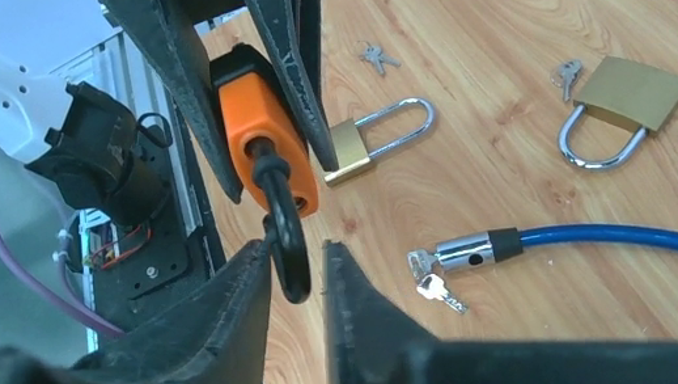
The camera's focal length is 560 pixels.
Operator: What depth would a depth sensor at the camera report for the spot at pixel (x=208, y=203)?
Robot: 21.7 inches
Operator: depth of the spot at pixel (x=526, y=104)
Robot: 19.1 inches
Operator: Tell me the distance between the spot at pixel (x=526, y=104) and the spot at pixel (x=424, y=278).
Robot: 7.0 inches
Operator: Okay, the spot at pixel (x=11, y=216) versus the spot at pixel (x=35, y=112): which one's closer to the camera?
Robot: the spot at pixel (x=35, y=112)
Operator: what is distance of the spot at pixel (x=440, y=207) to the camera
Robot: 18.3 inches
